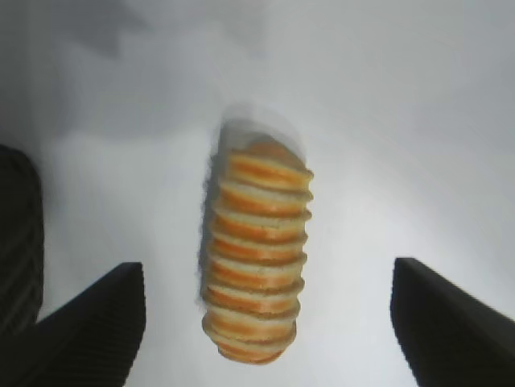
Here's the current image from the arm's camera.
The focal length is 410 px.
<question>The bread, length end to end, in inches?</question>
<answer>Approximately 4.5 in</answer>
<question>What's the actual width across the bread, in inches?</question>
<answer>Approximately 2.0 in</answer>
